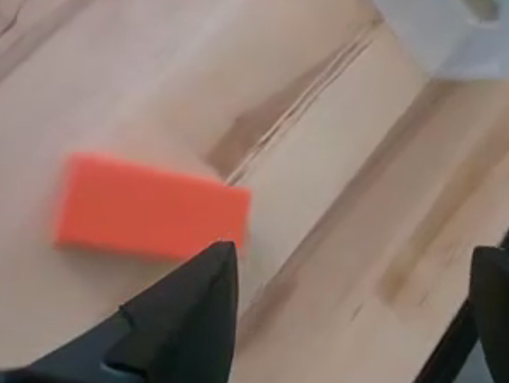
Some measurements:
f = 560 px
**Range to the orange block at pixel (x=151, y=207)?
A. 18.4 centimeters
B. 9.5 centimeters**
A

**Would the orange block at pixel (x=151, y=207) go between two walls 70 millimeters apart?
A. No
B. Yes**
B

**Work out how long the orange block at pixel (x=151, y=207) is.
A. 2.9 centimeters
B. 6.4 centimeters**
B

